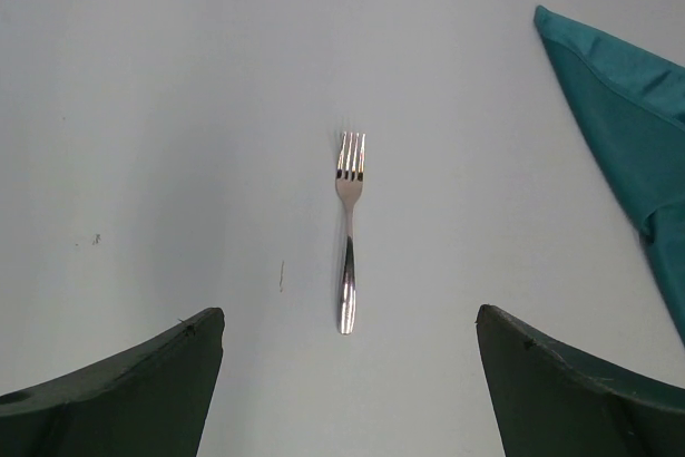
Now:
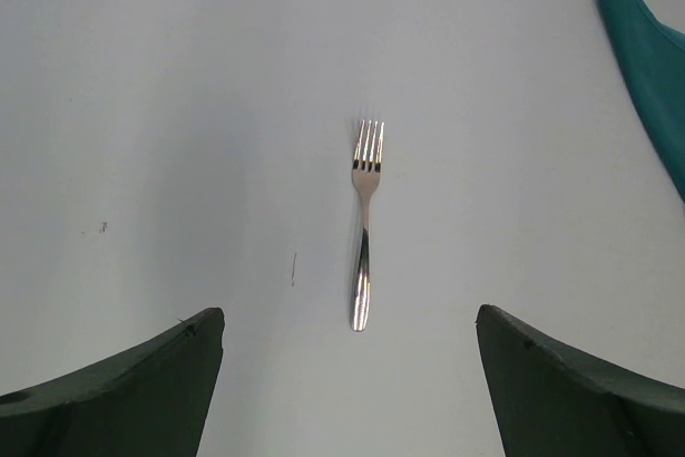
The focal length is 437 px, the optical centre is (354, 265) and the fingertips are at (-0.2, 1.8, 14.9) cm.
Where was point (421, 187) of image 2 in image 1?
[402, 195]
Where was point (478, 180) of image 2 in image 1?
[456, 188]
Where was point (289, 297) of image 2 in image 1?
[277, 303]
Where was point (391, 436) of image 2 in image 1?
[383, 437]
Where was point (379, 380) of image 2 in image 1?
[368, 383]
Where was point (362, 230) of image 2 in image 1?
[346, 237]
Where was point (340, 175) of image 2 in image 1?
[323, 185]
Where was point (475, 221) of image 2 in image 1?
[455, 227]
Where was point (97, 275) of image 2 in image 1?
[89, 285]
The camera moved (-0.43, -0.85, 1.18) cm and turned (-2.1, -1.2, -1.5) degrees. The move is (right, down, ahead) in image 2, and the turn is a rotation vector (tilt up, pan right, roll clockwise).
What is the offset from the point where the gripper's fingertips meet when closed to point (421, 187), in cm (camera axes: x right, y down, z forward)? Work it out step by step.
Same point in image 1: (402, 195)
Lens distortion: small
Corrected for the turn = (402, 195) rotated by (2.1, 1.2, 1.5) degrees = (414, 180)
Parallax in x = 414 - 421 = -7 px, too small to triangulate
Depth ≈ 36.3 cm
Right of the camera = (x - centre x) · depth / focal length = (421 - 354) · 36.3 / 437 = 5.6 cm
Down from the camera = (y - centre y) · depth / focal length = (187 - 265) · 36.3 / 437 = -6.5 cm
From the fingertips = (right, down, depth) - fingertips = (5.6, -6.5, 36.3) - (-0.2, 1.8, 14.9) = (5.8, -8.3, 21.4) cm
If I closed now, would that point be between the fingertips? no
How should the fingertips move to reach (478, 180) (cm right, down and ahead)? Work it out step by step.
Same point in image 1: (456, 188)
Lens distortion: small
Corrected for the turn = (456, 188) rotated by (2.1, 1.2, 1.5) degrees = (469, 174)
Parallax in x = 469 - 478 = -9 px, too small to triangulate
Depth ≈ 37.3 cm
Right of the camera = (x - centre x) · depth / focal length = (478 - 354) · 37.3 / 437 = 10.6 cm
Down from the camera = (y - centre y) · depth / focal length = (180 - 265) · 37.3 / 437 = -7.3 cm
From the fingertips = (right, down, depth) - fingertips = (10.6, -7.3, 37.3) - (-0.2, 1.8, 14.9) = (10.8, -9.1, 22.4) cm
If I closed now, would that point be between the fingertips? no
